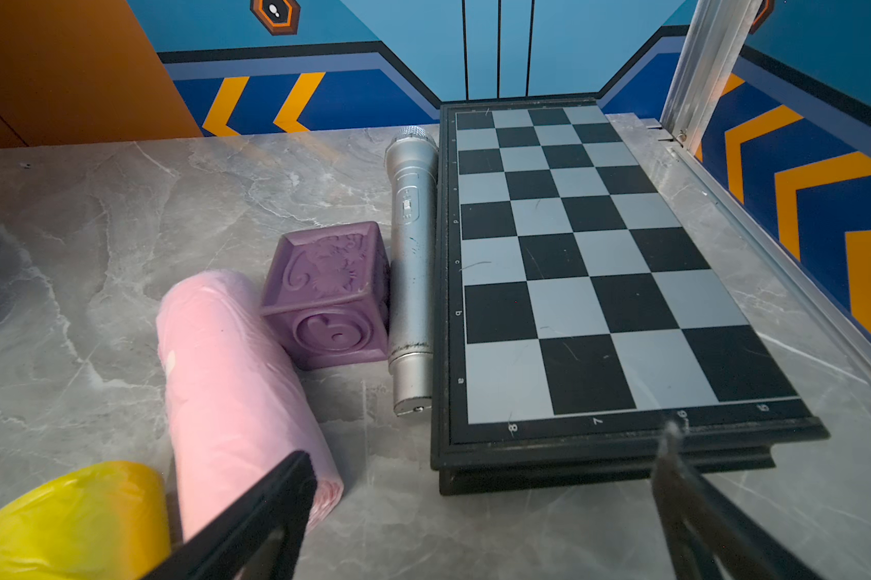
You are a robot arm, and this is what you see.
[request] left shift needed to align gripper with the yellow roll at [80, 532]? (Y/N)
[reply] Y
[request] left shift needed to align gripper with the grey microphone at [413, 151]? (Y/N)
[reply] Y
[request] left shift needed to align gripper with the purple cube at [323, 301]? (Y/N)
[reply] Y
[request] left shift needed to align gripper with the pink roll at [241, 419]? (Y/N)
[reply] Y
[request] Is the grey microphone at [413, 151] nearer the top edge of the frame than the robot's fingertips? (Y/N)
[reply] Y
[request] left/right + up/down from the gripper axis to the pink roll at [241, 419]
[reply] 3.8 inches to the left, 0.9 inches down
